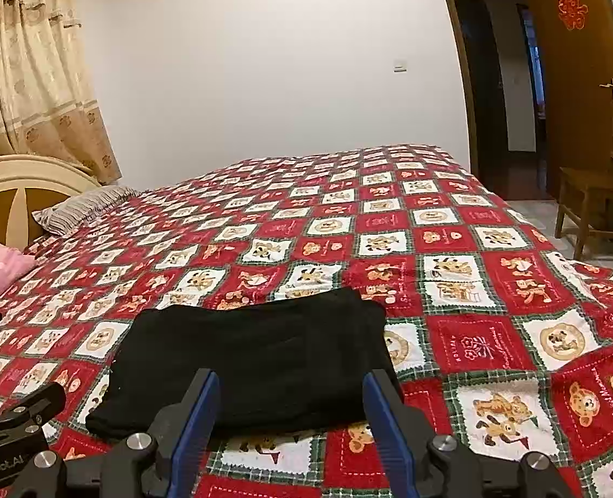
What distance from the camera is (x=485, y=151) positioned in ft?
11.105

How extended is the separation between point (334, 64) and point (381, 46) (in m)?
0.349

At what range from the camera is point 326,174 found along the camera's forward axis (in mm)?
1034

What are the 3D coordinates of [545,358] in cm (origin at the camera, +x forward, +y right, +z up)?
(23.6, 22.1, -9.1)

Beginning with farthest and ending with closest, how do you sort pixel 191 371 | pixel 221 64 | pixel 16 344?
1. pixel 221 64
2. pixel 16 344
3. pixel 191 371

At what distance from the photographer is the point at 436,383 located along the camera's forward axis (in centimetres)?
24.2

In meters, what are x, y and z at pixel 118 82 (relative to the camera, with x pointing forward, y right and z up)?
(1.994, -1.363, 1.297)

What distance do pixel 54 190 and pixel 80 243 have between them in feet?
2.701

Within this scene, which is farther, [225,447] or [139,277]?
[139,277]

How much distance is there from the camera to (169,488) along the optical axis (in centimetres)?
5.8

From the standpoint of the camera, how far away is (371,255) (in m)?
0.483

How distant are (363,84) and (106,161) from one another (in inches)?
70.28

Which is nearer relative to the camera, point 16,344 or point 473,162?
point 16,344

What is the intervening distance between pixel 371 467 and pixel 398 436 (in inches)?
6.00

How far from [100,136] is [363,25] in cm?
189.6

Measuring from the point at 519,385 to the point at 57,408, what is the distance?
12.80 inches

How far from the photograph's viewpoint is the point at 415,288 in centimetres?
38.0

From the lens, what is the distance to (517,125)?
3.263 m

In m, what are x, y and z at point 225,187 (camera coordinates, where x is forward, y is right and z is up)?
(1.192, -0.293, 0.229)

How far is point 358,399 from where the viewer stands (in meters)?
0.227

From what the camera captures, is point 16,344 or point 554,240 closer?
point 16,344

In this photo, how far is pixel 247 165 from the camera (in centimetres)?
152.8

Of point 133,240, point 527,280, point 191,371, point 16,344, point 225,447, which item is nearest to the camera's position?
point 225,447
